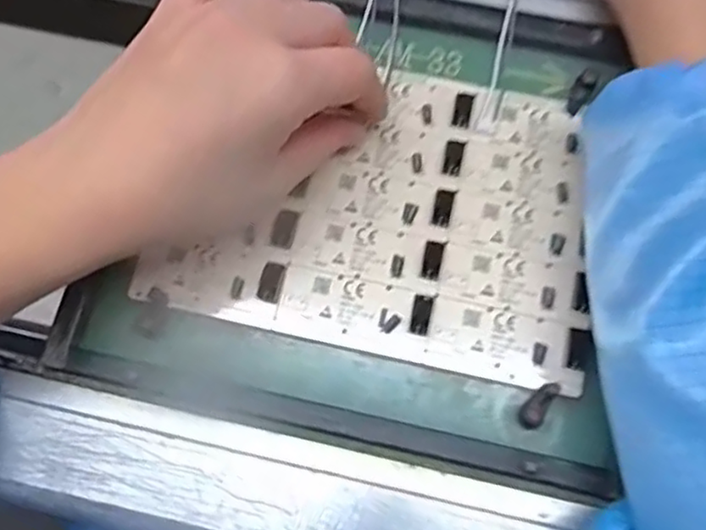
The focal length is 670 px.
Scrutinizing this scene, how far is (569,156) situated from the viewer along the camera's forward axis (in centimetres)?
29.9

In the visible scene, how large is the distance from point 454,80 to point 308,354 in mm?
143

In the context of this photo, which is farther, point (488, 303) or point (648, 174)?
point (488, 303)

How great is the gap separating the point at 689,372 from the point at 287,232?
0.17 meters

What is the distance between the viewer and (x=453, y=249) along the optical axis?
291 mm

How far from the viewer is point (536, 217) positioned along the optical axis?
0.961ft

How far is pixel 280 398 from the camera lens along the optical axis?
27.4cm

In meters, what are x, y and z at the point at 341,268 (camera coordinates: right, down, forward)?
(-0.005, 0.001, 0.291)

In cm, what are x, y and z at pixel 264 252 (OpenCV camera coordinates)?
(-3.8, -0.6, 29.3)

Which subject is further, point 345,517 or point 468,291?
point 468,291

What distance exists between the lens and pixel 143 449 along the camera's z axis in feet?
0.88

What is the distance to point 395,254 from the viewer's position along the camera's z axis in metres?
0.29

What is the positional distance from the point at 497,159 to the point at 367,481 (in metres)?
0.15

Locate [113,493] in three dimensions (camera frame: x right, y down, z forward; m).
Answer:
(-0.092, 0.088, 0.265)

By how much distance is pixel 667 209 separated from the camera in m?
0.22

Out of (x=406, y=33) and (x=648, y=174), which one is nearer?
(x=648, y=174)

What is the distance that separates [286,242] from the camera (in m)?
0.29

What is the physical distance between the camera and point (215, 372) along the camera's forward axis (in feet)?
0.91

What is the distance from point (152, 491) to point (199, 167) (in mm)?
129

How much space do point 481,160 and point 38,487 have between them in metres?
0.23

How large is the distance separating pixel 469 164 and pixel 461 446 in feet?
0.40

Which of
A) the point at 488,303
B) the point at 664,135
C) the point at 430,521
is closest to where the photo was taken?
the point at 664,135

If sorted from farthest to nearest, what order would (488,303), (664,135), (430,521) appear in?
(488,303)
(430,521)
(664,135)
